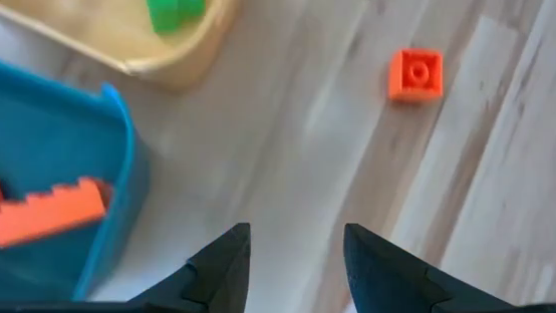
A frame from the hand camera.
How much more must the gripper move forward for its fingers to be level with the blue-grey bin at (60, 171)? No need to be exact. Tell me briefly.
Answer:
Something like 12cm.
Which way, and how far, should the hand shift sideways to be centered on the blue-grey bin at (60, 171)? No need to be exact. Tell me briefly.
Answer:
For the blue-grey bin at (60, 171): 16cm left.
